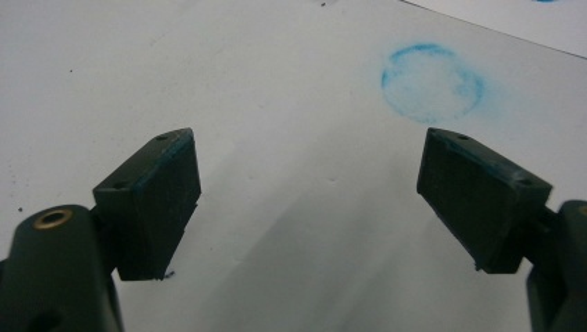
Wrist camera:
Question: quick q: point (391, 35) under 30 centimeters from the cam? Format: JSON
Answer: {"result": true}

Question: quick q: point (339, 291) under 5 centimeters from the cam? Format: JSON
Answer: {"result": false}

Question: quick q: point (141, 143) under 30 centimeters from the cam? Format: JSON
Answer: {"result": true}

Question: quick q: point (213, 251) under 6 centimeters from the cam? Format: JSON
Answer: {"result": false}

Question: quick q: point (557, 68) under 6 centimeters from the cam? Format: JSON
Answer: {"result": false}

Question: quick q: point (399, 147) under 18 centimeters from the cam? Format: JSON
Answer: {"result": true}

